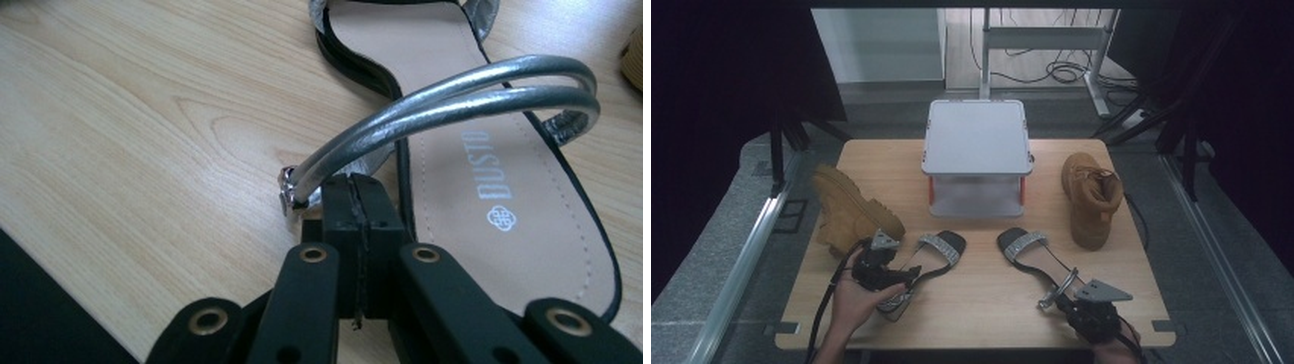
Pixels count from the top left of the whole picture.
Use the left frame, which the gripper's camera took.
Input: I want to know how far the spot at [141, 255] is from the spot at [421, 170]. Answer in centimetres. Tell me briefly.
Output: A string stretched from the spot at [141, 255] to the spot at [421, 170] would measure 12.0 cm.
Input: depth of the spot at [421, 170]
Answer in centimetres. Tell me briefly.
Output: Seen from the camera, the spot at [421, 170] lies at a depth of 10.4 cm.
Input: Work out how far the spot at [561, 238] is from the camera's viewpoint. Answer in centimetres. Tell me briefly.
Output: The distance between the lens and the spot at [561, 238] is 9.1 cm.
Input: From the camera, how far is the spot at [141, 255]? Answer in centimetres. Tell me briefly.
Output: The distance between the lens and the spot at [141, 255] is 14.1 cm.
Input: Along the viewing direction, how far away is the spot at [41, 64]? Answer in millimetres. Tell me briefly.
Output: The spot at [41, 64] appears at a camera distance of 207 mm.
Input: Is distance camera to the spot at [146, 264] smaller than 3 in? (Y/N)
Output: N
